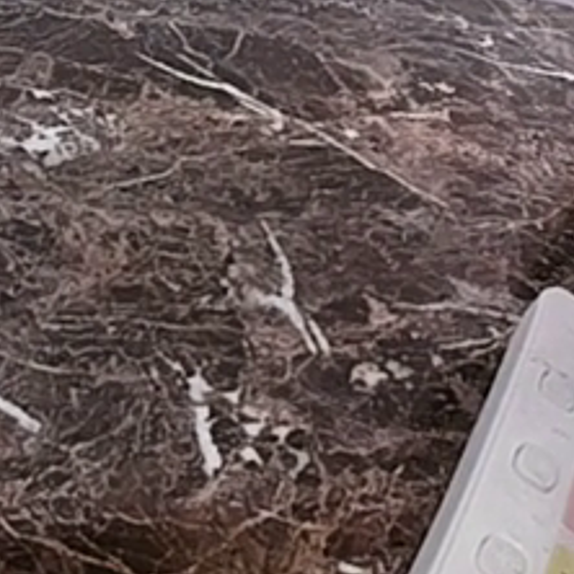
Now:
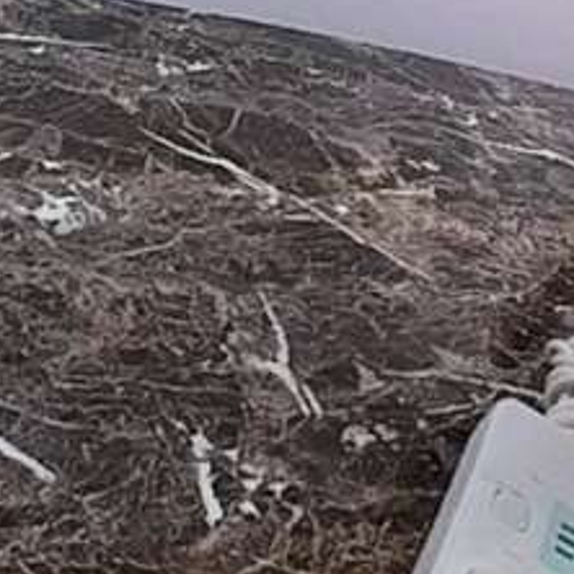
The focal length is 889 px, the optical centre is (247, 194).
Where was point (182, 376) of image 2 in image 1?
[179, 313]
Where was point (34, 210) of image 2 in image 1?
[23, 142]
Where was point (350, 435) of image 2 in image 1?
[360, 373]
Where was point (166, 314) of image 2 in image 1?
[163, 247]
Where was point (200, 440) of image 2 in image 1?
[198, 382]
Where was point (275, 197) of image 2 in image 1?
[280, 122]
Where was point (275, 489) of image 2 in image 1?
[279, 434]
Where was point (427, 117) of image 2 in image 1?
[441, 38]
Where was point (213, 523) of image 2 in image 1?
[211, 472]
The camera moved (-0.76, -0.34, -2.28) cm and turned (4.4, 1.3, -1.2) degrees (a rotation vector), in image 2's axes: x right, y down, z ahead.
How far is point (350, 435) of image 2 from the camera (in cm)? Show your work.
Same point in image 1: (360, 373)
Lens distortion: too large to triangulate
Depth by eye ≈ 33.5 cm
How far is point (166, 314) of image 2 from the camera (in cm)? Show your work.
Same point in image 1: (163, 247)
Lens distortion: small
Corrected for the turn = (163, 247) rotated by (-4.4, -1.3, 1.2) degrees = (140, 314)
Disparity in x = 140 − 166 = -26 px
Pixels from centre = 140 − 247 = -107 px
Depth = (focal length × move right − pixels from centre × move ahead) / disparity = (889 × (-0.76) − (-107) × (-2.28)) / (-26) = (-675.64 − 243.96) / (-26) = -919.6 / (-26) = 35.4 cm
